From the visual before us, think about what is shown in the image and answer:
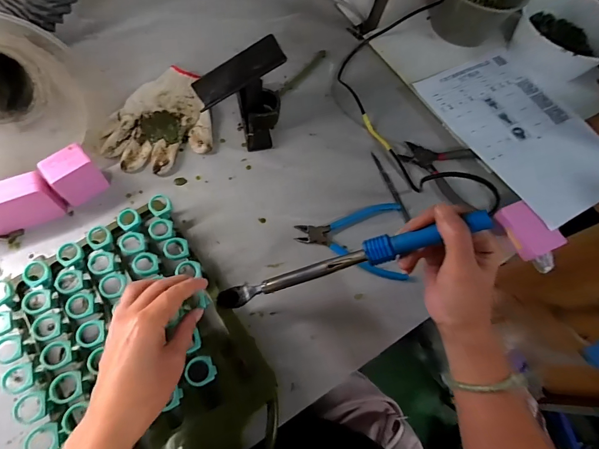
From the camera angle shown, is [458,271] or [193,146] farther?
[193,146]

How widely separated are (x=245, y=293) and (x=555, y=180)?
514 millimetres

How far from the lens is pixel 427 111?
23.74 inches

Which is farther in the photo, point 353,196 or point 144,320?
point 353,196

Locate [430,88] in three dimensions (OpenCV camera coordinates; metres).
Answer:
(0.222, -0.235, 0.618)

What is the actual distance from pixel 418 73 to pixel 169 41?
436 mm

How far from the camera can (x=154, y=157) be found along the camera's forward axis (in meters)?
0.493

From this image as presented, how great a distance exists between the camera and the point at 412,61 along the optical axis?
0.631 metres

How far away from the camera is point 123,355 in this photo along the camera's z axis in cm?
28.3

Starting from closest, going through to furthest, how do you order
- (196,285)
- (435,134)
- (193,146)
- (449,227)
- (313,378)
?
(449,227) → (196,285) → (313,378) → (193,146) → (435,134)

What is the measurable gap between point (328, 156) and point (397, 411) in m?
0.416

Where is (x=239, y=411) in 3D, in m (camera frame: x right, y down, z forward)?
(-0.061, 0.186, 0.371)

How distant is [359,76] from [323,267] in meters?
0.399

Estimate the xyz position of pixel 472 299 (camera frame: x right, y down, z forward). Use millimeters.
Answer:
(147, 63, 325)

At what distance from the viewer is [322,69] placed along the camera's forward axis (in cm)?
61.9

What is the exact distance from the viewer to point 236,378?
0.387 m

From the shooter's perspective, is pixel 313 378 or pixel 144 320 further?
pixel 313 378

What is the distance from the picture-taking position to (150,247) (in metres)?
0.437

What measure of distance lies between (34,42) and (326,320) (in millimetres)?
461

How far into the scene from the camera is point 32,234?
447 millimetres

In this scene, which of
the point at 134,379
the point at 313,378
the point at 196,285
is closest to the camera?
the point at 134,379

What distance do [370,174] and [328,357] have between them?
0.265 meters

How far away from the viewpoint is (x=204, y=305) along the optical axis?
377 mm
